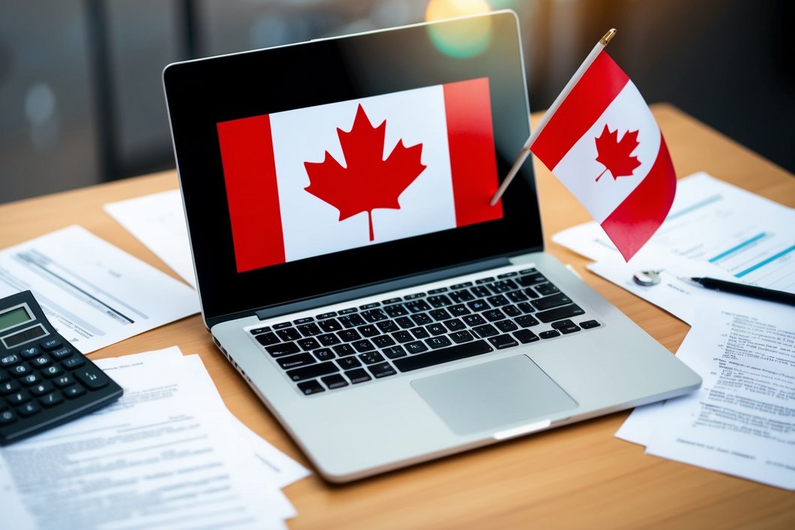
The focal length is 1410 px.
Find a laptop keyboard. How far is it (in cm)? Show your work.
Location: (420, 330)
Opposite edges: (270, 355), (578, 306)
Size in the image = √((578 − 270)² + (355 − 306)²) = 312 px
Real size ≈ 24.7 cm
Distance from the camera = focal length × real size / size in the image = 1410 × 24.7 / 312 = 111.6 cm
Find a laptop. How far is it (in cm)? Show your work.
Location: (393, 247)
Opposite edges: (225, 58), (548, 426)
Size in the image = √((548 − 225)² + (426 − 58)²) = 490 px
Real size ≈ 39.5 cm
Distance from the camera = focal length × real size / size in the image = 1410 × 39.5 / 490 = 113.7 cm
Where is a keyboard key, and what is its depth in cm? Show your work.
Location: (441, 355)
Opposite edges: (395, 366), (515, 342)
Size in the image = √((515 − 395)² + (366 − 342)²) = 122 px
Real size ≈ 9.4 cm
Distance from the camera = focal length × real size / size in the image = 1410 × 9.4 / 122 = 108.6 cm
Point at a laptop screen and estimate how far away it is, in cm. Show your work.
Location: (352, 159)
Opposite edges: (186, 202), (527, 115)
Size in the image = √((527 − 186)² + (202 − 115)²) = 352 px
Real size ≈ 29.0 cm
Distance from the camera = focal length × real size / size in the image = 1410 × 29.0 / 352 = 116.2 cm
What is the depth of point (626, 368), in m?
1.08
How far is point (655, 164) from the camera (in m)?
1.21
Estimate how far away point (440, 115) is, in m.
1.19
